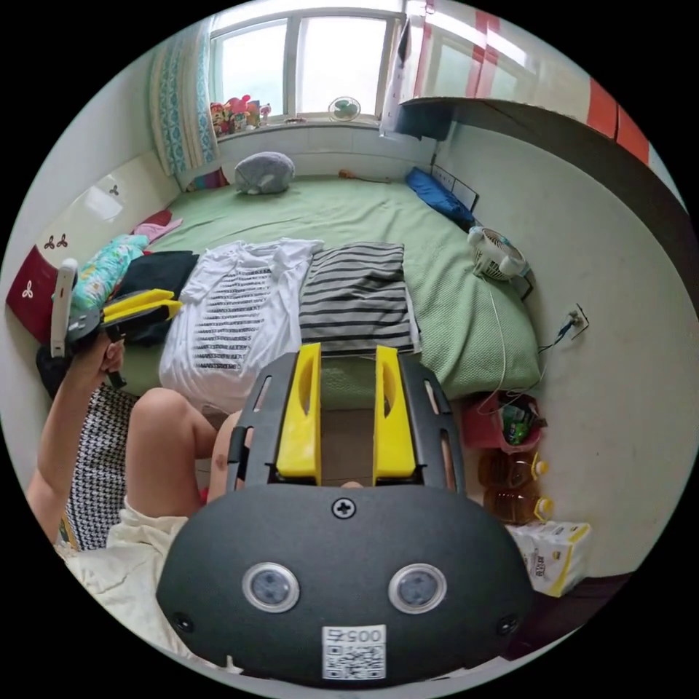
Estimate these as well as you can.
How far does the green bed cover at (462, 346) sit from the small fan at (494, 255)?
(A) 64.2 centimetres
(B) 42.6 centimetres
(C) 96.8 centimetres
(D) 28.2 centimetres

(B)

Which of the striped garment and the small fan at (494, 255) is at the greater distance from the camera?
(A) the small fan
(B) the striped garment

(A)

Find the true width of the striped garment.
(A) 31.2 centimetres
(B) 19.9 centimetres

(A)

